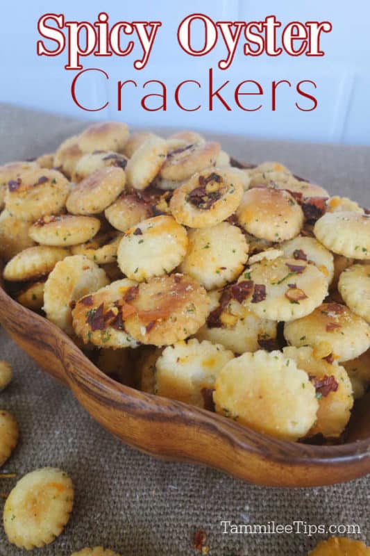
> Give me the width of the round cracker at (267, 395), please. In cm, please.
2.3
> What distance is the round cracker at (267, 395) from the camera at, in cm?
16.4
